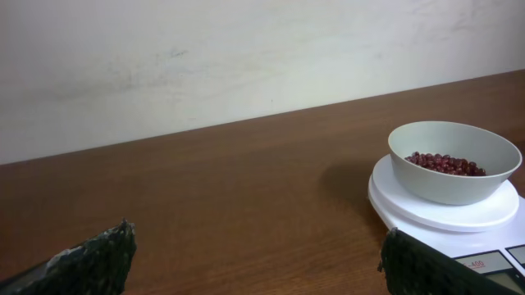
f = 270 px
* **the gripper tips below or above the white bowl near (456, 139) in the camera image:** Below
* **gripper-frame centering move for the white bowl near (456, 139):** Right 24.0 cm, down 6.3 cm
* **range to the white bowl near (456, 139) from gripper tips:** 33.7 cm
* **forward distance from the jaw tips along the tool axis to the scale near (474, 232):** 12.6 cm
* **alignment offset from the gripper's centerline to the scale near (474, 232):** Right 20.8 cm, down 11.7 cm
